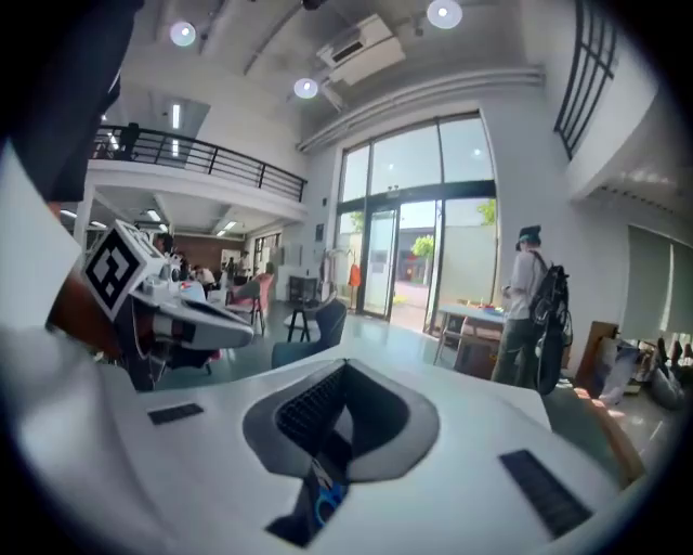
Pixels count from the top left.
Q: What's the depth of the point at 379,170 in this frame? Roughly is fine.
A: 3.3 metres from the camera.
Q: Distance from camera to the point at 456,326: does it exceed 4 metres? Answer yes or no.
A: No.
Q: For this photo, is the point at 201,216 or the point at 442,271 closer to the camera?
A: Should be the point at 442,271.
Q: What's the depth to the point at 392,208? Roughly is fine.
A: 3.1 metres or so.
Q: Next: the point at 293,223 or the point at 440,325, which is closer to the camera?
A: Going with the point at 440,325.
